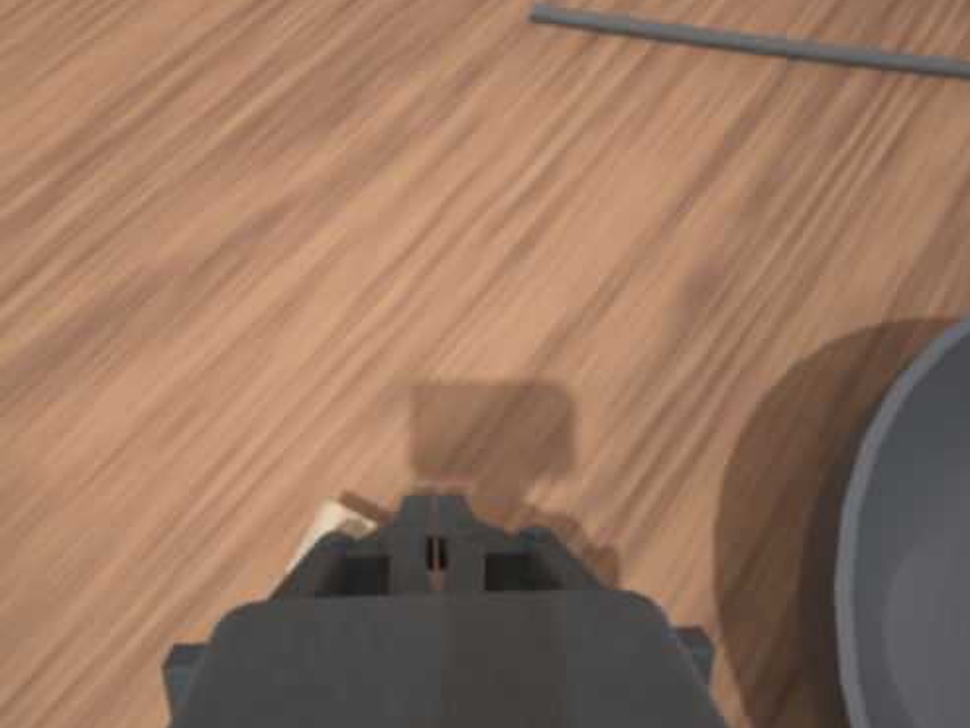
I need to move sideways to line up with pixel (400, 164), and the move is 1 centimeter to the left.
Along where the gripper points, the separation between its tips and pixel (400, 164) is 9 centimeters.
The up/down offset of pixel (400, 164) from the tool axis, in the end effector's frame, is 9 centimeters up.
